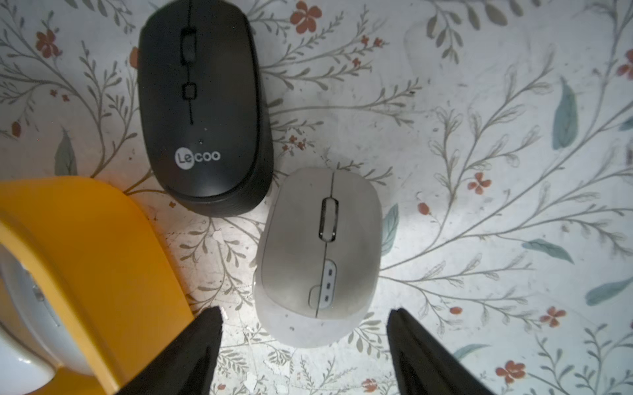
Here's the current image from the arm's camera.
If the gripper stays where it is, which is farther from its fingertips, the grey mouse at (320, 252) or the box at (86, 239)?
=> box
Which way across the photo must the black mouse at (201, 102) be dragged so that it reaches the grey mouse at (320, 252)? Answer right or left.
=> right
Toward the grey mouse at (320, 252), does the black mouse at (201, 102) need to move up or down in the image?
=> down
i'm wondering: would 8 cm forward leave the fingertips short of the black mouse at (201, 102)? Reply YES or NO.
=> NO.
